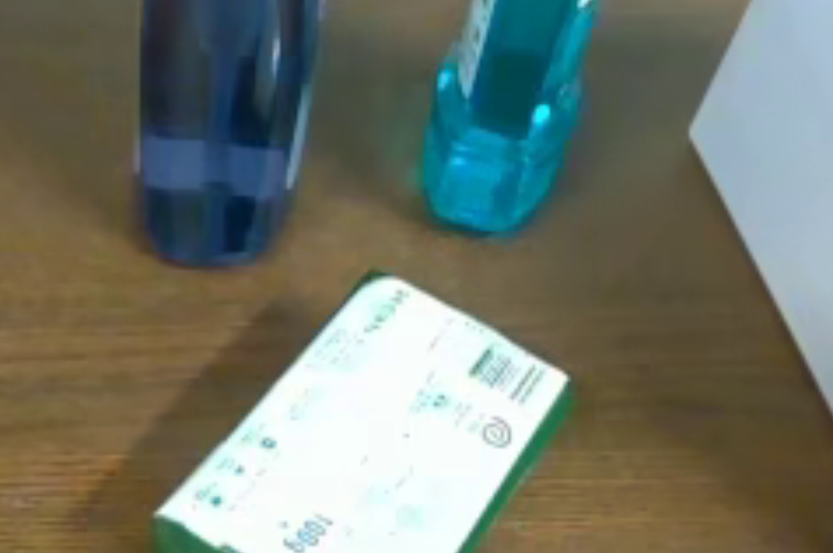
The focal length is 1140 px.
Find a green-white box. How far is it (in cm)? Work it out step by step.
Location: (358, 481)
Edges: (251, 410), (475, 548)
Size in the image = √((475 - 251)² + (548 - 410)²) = 263 px
Real size ≈ 5.4 cm
Depth = focal length × real size / size in the image = 1140 × 5.4 / 263 = 23.4 cm
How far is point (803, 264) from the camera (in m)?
0.31
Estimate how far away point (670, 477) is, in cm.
28.0
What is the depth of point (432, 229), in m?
0.33
